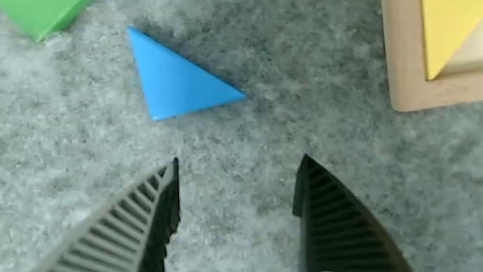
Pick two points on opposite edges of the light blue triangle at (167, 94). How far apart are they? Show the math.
True size ≈ 2.3 cm
Edge pixels: (153, 118), (188, 61)
Size in the image = √((188 - 153)² + (118 - 61)²) = 67 px
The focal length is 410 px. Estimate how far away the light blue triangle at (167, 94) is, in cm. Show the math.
Depth = focal length · true size / size in the image = 410 · 2.3 / 67 = 14.1 cm
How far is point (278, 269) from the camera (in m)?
0.16
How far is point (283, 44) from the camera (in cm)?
14.6
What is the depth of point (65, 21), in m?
0.14
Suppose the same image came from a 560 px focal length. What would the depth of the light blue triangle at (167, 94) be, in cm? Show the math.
Depth = focal length · true size / size in the image = 560 · 2.3 / 67 = 19.2 cm
